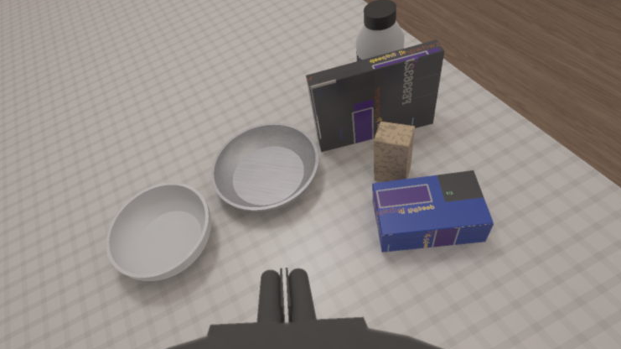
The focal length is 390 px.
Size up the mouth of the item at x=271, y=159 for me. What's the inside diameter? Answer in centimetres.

10.7 cm.

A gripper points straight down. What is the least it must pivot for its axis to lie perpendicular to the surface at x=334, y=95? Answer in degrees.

90 degrees.

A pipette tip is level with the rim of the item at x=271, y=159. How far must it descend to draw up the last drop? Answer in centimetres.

1.9 cm.

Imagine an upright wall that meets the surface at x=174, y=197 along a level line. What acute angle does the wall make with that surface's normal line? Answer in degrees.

58 degrees.

